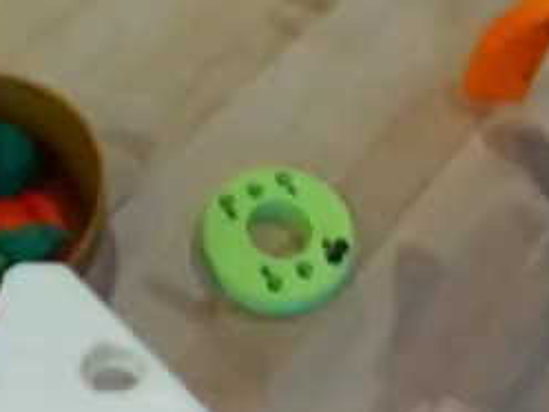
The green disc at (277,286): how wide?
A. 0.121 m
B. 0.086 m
B

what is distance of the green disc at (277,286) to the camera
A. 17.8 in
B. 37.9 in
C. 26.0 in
A

